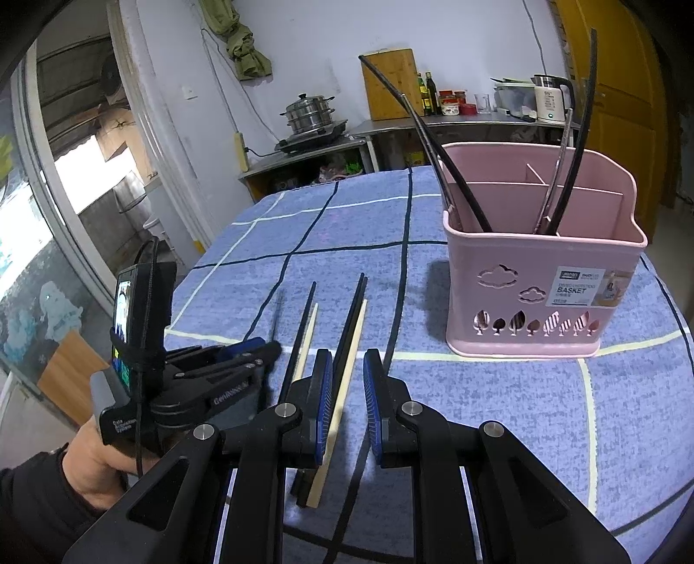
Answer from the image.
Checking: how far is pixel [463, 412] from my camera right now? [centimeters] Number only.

15.8

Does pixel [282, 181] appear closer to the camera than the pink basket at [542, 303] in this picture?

no

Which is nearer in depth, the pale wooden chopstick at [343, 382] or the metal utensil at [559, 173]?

metal utensil

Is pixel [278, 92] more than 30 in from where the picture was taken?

yes

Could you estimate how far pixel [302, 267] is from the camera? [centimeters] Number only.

35.0

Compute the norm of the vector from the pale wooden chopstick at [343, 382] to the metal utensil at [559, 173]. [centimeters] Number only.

21.8

